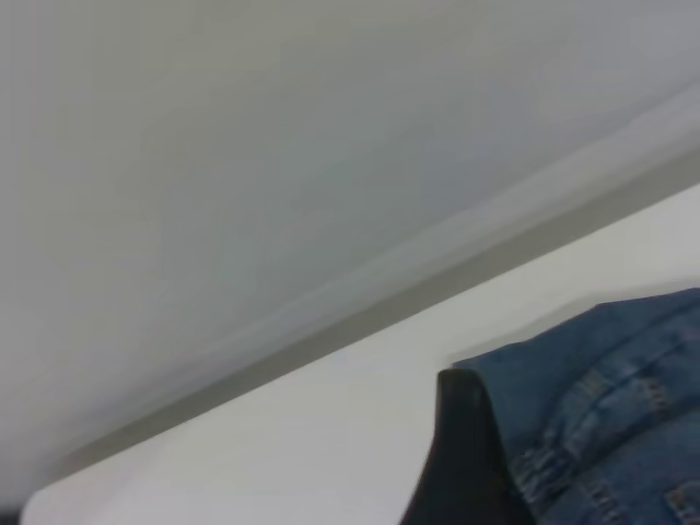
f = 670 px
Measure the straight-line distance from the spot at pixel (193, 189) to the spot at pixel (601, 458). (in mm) 352 mm
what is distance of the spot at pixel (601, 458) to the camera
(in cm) 50.3 cm
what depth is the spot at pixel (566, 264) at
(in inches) 22.2 in
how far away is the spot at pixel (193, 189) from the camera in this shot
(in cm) 42.1 cm
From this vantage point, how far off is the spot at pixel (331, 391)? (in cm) 59.5 cm
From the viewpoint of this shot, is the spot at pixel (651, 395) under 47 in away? yep
